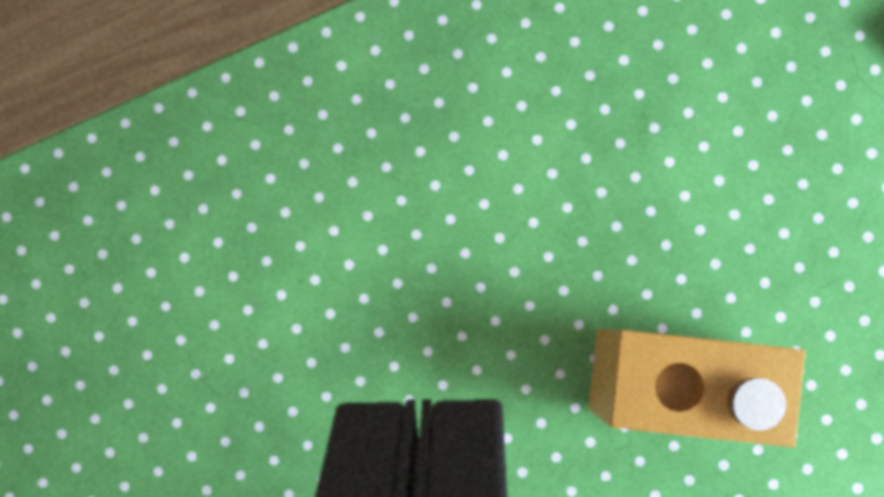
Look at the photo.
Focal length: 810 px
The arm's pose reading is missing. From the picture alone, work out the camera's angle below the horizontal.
84°
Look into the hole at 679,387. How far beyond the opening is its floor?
11 mm
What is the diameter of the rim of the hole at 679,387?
19 mm
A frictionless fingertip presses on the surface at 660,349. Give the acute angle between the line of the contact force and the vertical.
0°
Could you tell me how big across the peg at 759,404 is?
19 mm
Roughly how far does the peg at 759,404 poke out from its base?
10 mm
